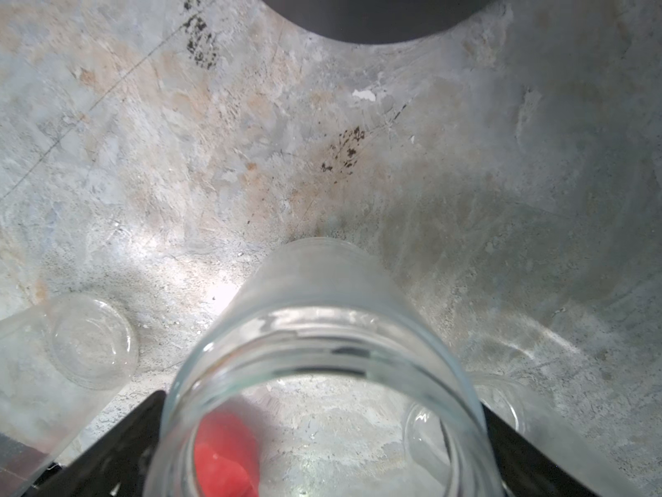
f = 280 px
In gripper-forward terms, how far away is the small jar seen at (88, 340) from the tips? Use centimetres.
roughly 6.5 centimetres
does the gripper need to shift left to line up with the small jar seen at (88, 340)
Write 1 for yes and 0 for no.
1
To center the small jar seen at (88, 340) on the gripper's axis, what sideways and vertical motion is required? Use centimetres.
13.4 centimetres to the left / 3.7 centimetres down
